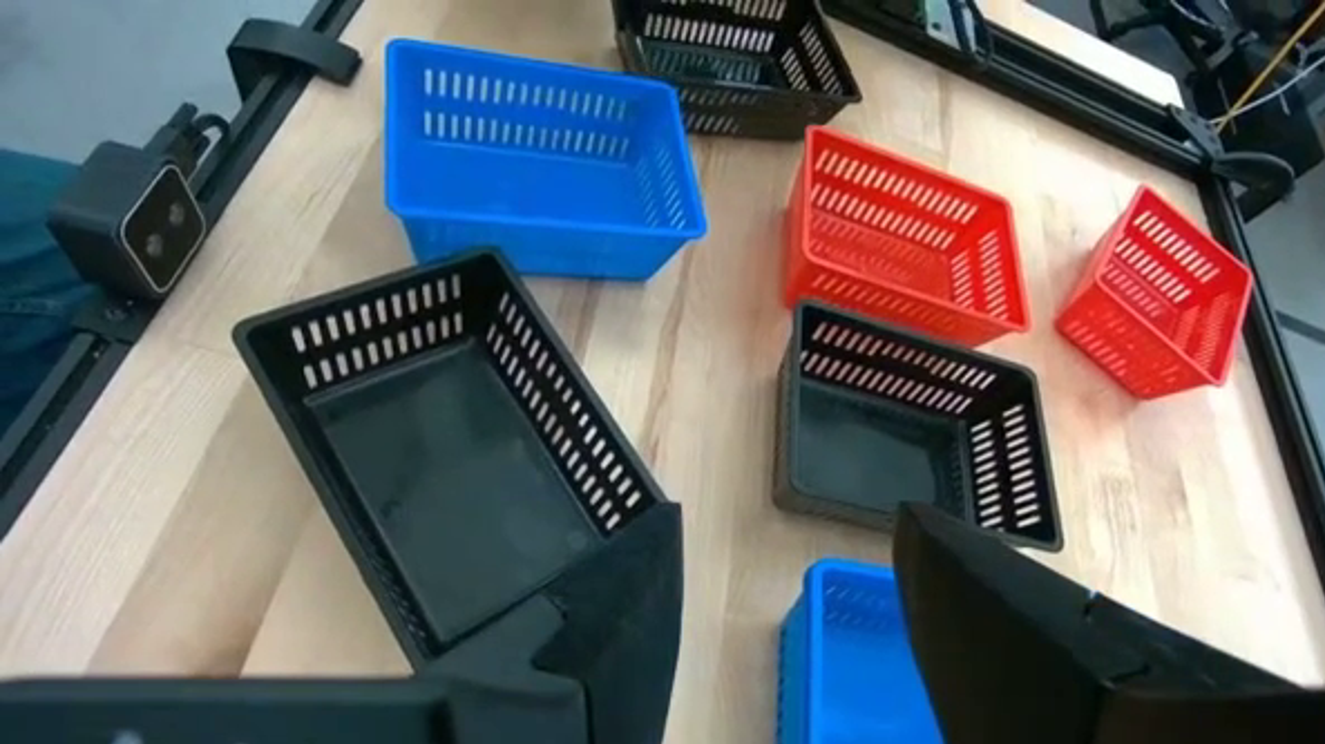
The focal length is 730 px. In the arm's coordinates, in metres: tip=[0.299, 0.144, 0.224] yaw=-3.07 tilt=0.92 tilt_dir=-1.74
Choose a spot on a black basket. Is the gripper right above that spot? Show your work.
Black basket: pixel (910, 414)
Going straight down, the gripper lands at: (584, 718)
Error right in the image: about 0.179 m
Error up in the image: about 0.179 m
Image right, in the arm's axes = (cos(yaw), sin(yaw)) = (cos(-3.07), sin(-3.07)) = (-0.997, -0.072)
Image up, in the arm's axes = (-sin(yaw), cos(yaw)) = (0.072, -0.997)
Move = error right * image right + error up * image up = 0.179 * (-0.997, -0.072) + 0.179 * (0.072, -0.997) = (-0.166, -0.191) m
New position = tip + move = (0.299, 0.144) + (-0.166, -0.191) = (0.133, -0.047) m
Distance to move = sqrt((-0.166)^2 + (-0.191)^2) = 0.253 m
Lined up (within 0.02 m)? 0.253 >= 0.02, so no
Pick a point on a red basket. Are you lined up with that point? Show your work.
Red basket: pixel (901, 235)
Going straight down, the gripper lands at: (584, 718)
Error right in the image: about 0.186 m
Error up in the image: about 0.316 m
Image right, in the arm's axes = (cos(yaw), sin(yaw)) = (cos(-3.07), sin(-3.07)) = (-0.997, -0.072)
Image up, in the arm's axes = (-sin(yaw), cos(yaw)) = (0.072, -0.997)
Move = error right * image right + error up * image up = 0.186 * (-0.997, -0.072) + 0.316 * (0.072, -0.997) = (-0.163, -0.328) m
New position = tip + move = (0.299, 0.144) + (-0.163, -0.328) = (0.136, -0.184) m
Distance to move = sqrt((-0.163)^2 + (-0.328)^2) = 0.366 m
Lined up (within 0.02 m)? 0.366 >= 0.02, so no
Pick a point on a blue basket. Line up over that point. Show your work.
Blue basket: pixel (539, 148)
Going straight down, the gripper lands at: (584, 718)
Error right in the image: about -0.059 m
Error up in the image: about 0.304 m
Image right, in the arm's axes = (cos(yaw), sin(yaw)) = (cos(-3.07), sin(-3.07)) = (-0.997, -0.072)
Image up, in the arm's axes = (-sin(yaw), cos(yaw)) = (0.072, -0.997)
Move = error right * image right + error up * image up = -0.059 * (-0.997, -0.072) + 0.304 * (0.072, -0.997) = (0.081, -0.299) m
New position = tip + move = (0.299, 0.144) + (0.081, -0.299) = (0.380, -0.155) m
Distance to move = sqrt(0.081^2 + (-0.299)^2) = 0.310 m
Lined up to begin with (within 0.02 m)? 0.310 >= 0.02, so no
